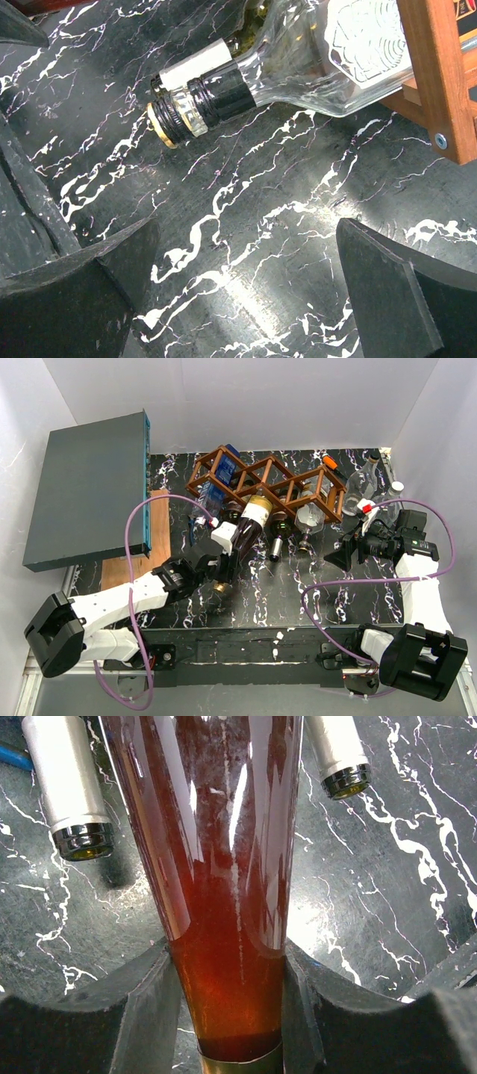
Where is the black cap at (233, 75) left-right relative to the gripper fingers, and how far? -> 6 mm to the left.
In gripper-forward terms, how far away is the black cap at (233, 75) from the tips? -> 67 mm.
